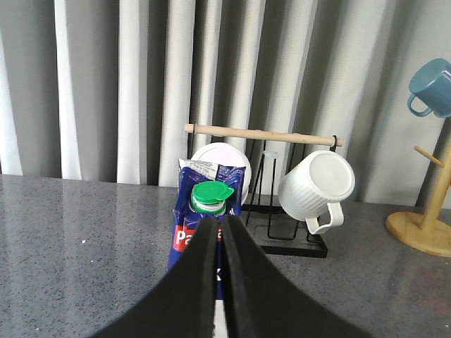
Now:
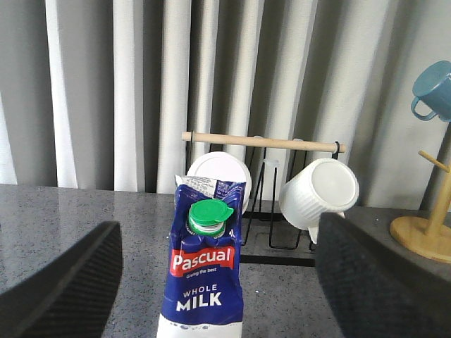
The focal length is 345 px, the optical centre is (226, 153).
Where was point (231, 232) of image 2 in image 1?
[231, 211]
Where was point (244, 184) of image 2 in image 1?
[244, 168]
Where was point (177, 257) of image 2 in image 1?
[180, 232]
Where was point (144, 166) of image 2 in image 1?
[147, 159]
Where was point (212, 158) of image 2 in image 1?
[213, 148]
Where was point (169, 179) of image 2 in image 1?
[171, 172]
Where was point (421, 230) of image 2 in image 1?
[416, 225]
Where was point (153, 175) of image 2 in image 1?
[155, 168]
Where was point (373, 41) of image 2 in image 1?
[371, 40]
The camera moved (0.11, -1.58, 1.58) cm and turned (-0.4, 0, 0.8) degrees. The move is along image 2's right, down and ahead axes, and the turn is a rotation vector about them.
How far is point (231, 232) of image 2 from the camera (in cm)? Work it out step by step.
Match in image 1: (231, 211)
Lens distortion: small
Corrected for the turn = (231, 211) rotated by (0.4, 0, -0.8) degrees = (232, 208)
Disparity in y = 208 - 232 = -24 px
Pixels from centre = 208 - 153 = 55 px
Depth = (focal length * move down - pixels from centre * move ahead) / disparity = (345 * (-1.58) - 55 * 1.58) / (-24) = (-545.1 - 86.9) / (-24) = -632 / (-24) = 26.3 cm
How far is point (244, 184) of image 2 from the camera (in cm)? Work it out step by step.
Match in image 1: (244, 168)
Lens distortion: small
Corrected for the turn = (244, 168) rotated by (0.4, 0, -0.8) degrees = (244, 165)
Disparity in y = 165 - 184 = -19 px
Pixels from centre = 165 - 153 = 12 px
Depth = (focal length * move down - pixels from centre * move ahead) / disparity = (345 * (-1.58) - 12 * 1.58) / (-19) = (-545.1 - 18.96) / (-19) = -564.06 / (-19) = 29.7 cm
